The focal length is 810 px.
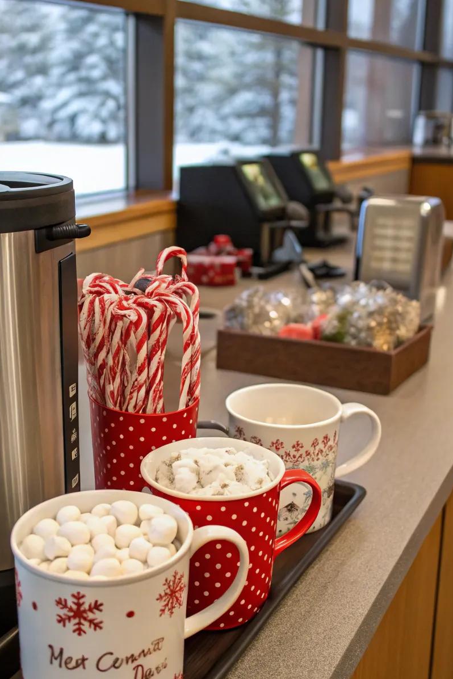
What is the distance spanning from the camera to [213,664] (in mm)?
563

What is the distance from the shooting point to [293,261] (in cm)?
214

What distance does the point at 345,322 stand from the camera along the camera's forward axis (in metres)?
1.21

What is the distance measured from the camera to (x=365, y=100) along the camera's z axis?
4396 mm

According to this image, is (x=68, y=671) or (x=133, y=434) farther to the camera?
(x=133, y=434)

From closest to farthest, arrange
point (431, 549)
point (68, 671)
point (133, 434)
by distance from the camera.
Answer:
point (68, 671)
point (133, 434)
point (431, 549)

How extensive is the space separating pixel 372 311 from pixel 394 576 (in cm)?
57

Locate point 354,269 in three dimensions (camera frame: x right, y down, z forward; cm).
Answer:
(28, -15, 179)

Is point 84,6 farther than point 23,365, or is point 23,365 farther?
point 84,6

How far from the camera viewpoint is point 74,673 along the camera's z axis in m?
0.46

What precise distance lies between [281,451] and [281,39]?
2861mm

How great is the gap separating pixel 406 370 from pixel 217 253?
91 cm

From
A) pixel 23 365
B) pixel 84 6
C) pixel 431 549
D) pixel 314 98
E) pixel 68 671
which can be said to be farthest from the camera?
pixel 314 98

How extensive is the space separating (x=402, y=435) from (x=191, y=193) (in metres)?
1.31

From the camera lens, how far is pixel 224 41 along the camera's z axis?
111 inches

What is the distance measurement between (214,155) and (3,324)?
2299mm

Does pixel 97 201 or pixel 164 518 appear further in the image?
pixel 97 201

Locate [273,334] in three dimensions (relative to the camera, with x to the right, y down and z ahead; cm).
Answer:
(7, -1, 124)

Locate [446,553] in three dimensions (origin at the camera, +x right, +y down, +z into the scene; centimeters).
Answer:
(28, 27, 104)

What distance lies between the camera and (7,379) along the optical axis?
531mm

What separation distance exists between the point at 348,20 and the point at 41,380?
11.1 ft

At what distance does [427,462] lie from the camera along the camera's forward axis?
0.94m

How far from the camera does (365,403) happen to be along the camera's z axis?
44.5 inches
